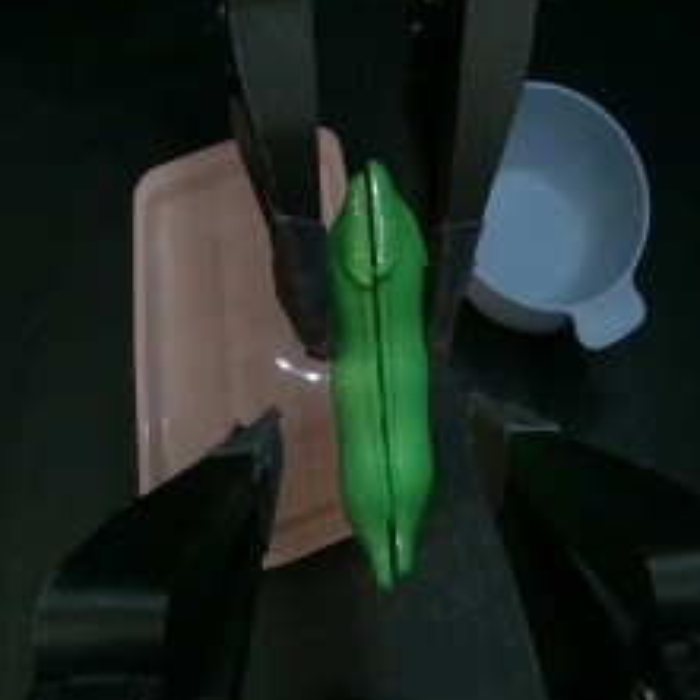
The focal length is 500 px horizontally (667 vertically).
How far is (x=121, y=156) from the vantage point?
17.88 inches

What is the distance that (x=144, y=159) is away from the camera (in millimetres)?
450

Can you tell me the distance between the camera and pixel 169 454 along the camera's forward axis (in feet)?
1.132

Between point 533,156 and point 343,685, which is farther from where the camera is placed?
point 533,156

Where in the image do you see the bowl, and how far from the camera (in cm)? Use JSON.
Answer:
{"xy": [568, 210], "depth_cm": 37.5}

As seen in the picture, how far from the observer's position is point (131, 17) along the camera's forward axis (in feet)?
1.735

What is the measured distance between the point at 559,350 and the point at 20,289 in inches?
16.77

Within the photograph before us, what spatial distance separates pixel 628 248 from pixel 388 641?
236mm

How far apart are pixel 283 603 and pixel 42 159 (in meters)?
0.383

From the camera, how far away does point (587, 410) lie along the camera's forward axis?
1.098ft

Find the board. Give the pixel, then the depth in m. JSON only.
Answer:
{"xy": [207, 311], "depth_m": 0.384}

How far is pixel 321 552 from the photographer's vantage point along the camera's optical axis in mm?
314

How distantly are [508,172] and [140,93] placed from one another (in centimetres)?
34.9

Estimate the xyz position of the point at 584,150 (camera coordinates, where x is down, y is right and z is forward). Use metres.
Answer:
(-0.108, 0.169, 0.359)

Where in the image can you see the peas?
(378, 369)

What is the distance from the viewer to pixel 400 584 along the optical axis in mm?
304

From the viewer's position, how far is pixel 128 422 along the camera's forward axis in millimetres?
358

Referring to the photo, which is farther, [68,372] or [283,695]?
[68,372]

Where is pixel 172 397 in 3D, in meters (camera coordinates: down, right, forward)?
(0.026, -0.129, 0.360)
